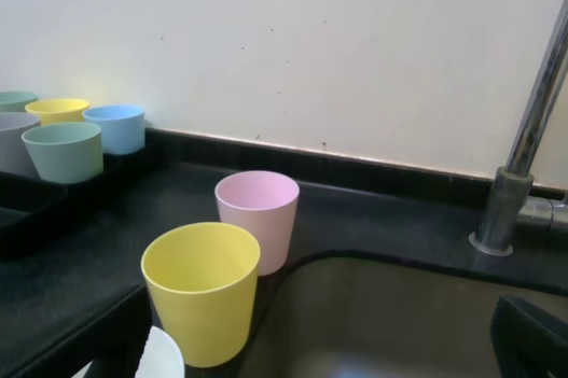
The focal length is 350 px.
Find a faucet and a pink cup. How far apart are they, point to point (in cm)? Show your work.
Faucet: at (531, 152), depth ≈ 35.6 cm
Pink cup: at (260, 219), depth ≈ 30.0 cm
Gap in the image plane ≈ 27.2 cm
Depth gap = 35.6 - 30.0 = 5.6 cm
Straight-line distance = √(gap in the image plane² + depth gap²) = √(27.2² + 5.6²) = 27.8 cm
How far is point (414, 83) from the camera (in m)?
0.459
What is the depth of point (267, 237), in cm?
31.3
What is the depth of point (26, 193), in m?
0.390
